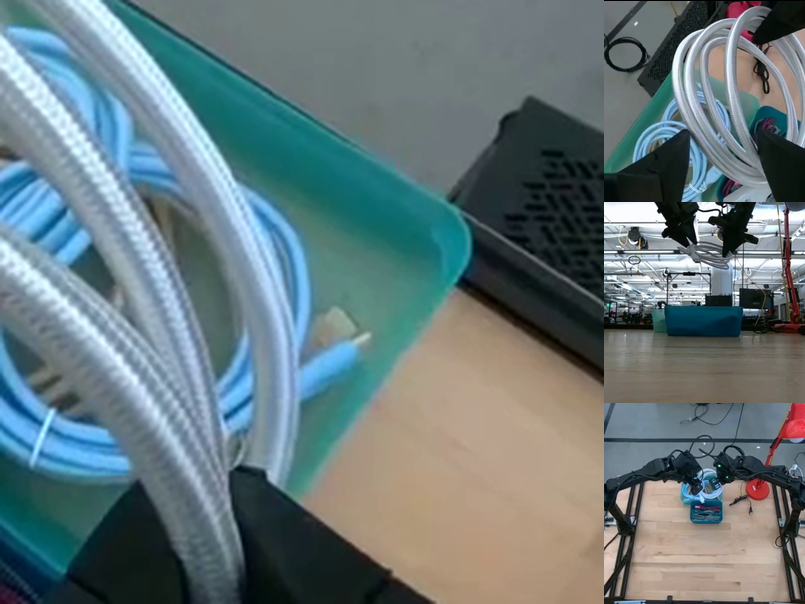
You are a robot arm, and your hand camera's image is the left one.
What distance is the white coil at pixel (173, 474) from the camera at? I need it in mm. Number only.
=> 79
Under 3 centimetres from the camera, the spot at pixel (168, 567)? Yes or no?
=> no
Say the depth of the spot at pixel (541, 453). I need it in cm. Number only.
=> 36.7
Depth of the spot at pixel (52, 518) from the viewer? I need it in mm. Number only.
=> 316
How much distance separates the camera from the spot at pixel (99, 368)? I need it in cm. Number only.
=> 7.5
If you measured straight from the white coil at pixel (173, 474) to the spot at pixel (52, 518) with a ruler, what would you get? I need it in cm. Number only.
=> 26.1
